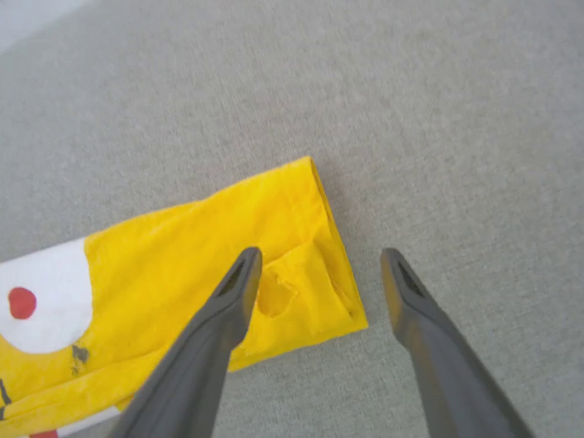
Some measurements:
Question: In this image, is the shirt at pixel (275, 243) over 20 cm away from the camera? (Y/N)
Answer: N.

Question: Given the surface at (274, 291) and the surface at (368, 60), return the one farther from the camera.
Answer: The surface at (368, 60).

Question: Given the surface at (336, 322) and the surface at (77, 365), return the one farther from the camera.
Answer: The surface at (77, 365).

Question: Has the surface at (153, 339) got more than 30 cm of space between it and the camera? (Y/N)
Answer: N.

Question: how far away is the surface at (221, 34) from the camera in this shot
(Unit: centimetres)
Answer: 23.2 cm.

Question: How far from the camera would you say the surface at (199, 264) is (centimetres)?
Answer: 16.8 cm.

